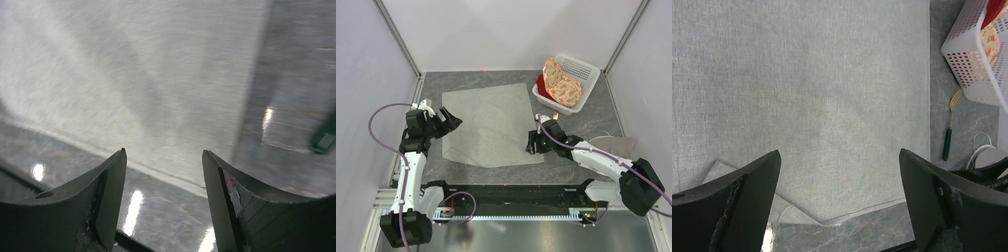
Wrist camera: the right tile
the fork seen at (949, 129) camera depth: 55.6 cm
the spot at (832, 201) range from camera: 35.7 cm
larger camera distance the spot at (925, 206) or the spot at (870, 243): The spot at (870, 243)
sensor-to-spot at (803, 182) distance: 32.6 cm
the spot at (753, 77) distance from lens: 28.3 cm
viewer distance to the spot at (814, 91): 33.4 cm
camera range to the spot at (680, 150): 23.9 cm
